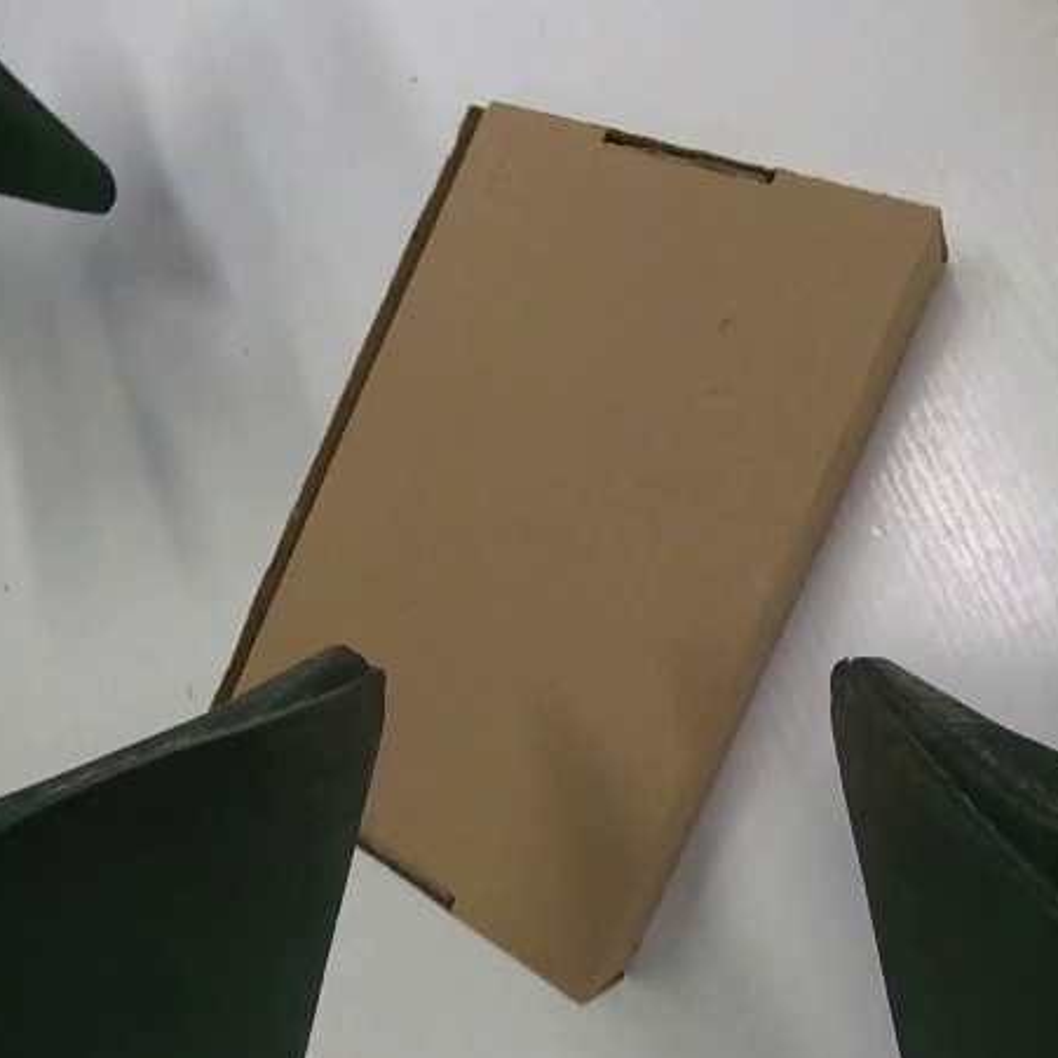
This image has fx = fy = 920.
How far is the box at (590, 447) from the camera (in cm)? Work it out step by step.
Real span ≈ 19.6 cm
Endpoints: (401, 871), (720, 158)
Span in the image = sqrt((720 - 401)^2 + (871 - 158)^2) = 781 px
Depth = focal length * real span / span in the image = 920 * 19.6 / 781 = 23.1 cm
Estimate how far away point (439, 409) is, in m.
0.246
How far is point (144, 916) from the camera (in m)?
0.075
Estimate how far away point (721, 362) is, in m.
0.217
